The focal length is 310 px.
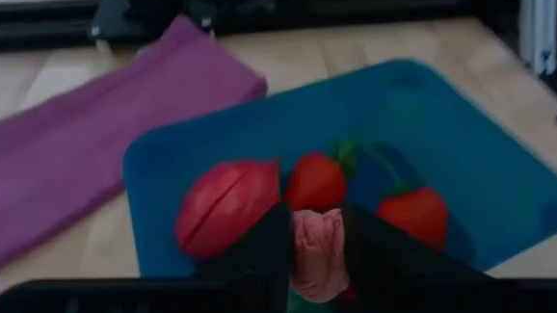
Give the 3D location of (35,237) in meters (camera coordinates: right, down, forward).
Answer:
(-0.151, 0.050, 0.195)

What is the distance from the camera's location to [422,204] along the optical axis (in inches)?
6.60

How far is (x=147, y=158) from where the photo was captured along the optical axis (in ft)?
0.524

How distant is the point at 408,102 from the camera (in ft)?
0.652

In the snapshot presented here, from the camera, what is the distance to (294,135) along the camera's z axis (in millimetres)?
192

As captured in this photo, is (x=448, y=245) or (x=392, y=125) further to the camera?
(x=392, y=125)

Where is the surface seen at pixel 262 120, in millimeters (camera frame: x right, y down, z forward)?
(-9, -21, 182)

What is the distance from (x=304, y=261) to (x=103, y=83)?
264 mm

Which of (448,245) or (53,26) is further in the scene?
(53,26)

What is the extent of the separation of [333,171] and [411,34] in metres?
0.238

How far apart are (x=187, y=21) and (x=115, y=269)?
22.9 cm

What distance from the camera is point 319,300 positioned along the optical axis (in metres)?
0.099

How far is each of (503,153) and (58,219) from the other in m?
0.263

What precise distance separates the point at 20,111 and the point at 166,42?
0.432 ft

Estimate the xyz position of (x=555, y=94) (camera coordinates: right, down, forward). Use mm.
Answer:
(245, -55, 267)

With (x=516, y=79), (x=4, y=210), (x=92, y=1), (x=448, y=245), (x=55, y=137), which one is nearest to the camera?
(x=448, y=245)

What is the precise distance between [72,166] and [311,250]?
208mm

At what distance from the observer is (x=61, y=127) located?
0.250 metres

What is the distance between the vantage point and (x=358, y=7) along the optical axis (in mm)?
347

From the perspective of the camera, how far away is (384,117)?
0.207m

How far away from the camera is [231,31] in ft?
1.112

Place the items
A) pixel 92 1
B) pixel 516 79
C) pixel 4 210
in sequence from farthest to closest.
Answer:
pixel 92 1, pixel 516 79, pixel 4 210

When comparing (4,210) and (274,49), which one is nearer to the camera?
(4,210)
